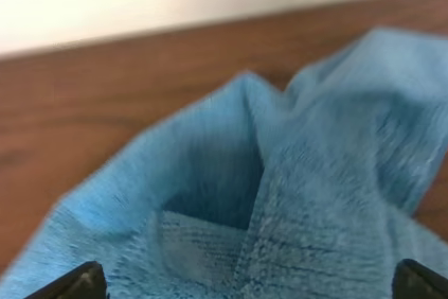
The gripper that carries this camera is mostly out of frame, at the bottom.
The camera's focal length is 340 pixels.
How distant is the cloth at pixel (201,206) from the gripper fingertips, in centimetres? 8.0 cm
